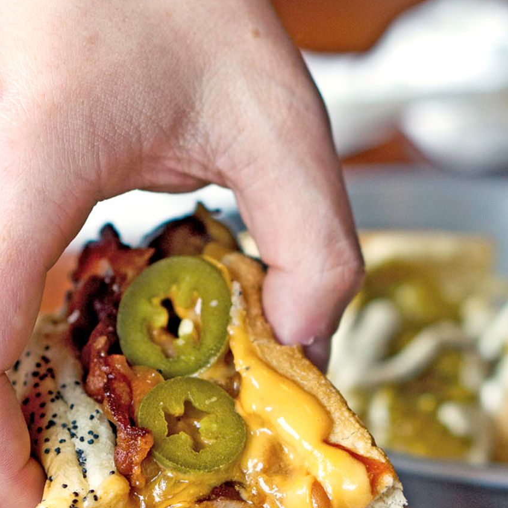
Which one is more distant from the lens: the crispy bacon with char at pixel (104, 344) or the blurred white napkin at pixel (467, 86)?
the blurred white napkin
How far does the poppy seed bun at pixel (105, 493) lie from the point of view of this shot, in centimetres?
approx. 26.7 centimetres
